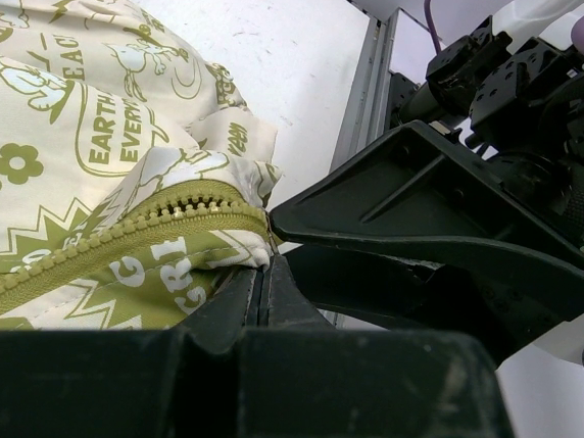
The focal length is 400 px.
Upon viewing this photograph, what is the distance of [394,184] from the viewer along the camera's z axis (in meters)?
0.173

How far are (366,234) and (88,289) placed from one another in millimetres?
100

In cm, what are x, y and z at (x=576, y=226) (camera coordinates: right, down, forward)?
(11.8, 0.3, 16.8)

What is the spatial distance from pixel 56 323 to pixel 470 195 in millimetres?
160

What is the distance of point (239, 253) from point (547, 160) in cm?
18.2

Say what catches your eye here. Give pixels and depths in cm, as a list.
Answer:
- olive zipper [115, 238]: 12.5 cm
- metal rail [367, 83]: 52.1 cm

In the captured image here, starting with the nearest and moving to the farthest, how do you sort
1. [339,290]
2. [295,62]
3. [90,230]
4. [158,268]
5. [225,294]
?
[225,294]
[158,268]
[90,230]
[339,290]
[295,62]

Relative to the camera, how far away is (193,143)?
216mm

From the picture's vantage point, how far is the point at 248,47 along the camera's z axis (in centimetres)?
42.0

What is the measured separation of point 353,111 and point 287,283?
0.387 metres

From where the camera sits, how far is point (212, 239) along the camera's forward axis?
0.123 m

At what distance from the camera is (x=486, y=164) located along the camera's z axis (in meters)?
0.182

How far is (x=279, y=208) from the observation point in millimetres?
156

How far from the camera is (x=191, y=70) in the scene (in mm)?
276

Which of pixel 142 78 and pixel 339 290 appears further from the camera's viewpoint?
pixel 142 78

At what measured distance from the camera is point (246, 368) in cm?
3.4

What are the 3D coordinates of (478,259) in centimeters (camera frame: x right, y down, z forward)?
(7.0, 1.5, 15.1)

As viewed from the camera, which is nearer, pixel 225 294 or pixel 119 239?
pixel 225 294
